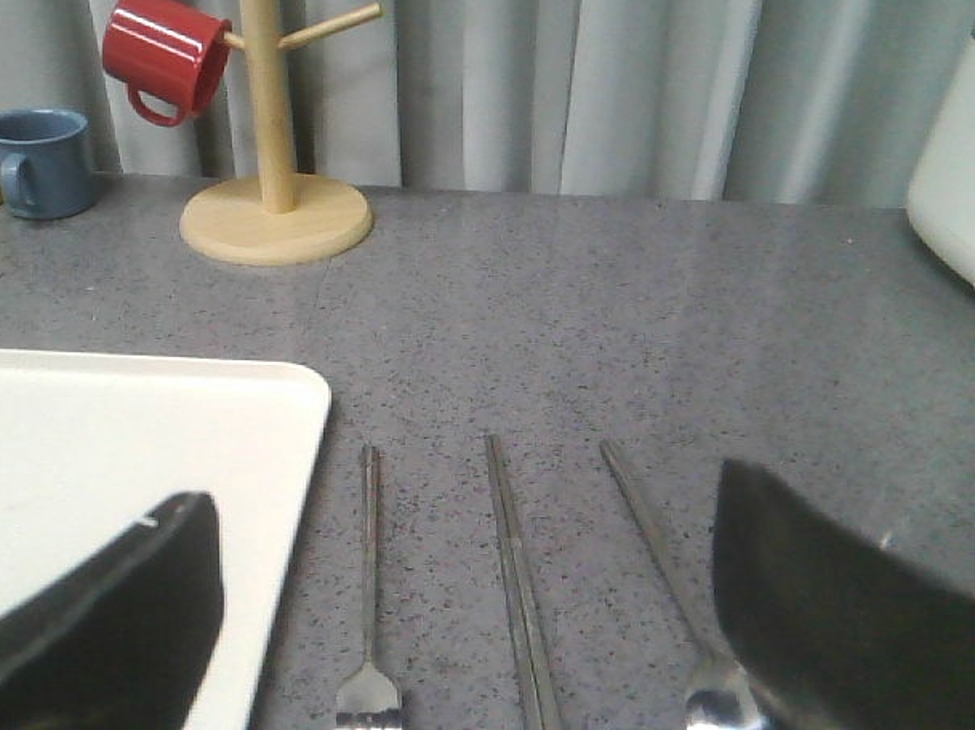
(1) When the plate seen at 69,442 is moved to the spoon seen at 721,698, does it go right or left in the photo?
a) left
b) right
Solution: b)
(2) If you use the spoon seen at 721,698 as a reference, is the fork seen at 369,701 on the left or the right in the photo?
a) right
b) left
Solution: b)
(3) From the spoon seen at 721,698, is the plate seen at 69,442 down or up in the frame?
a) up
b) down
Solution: a)
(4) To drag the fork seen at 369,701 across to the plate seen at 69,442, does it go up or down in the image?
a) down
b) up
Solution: b)
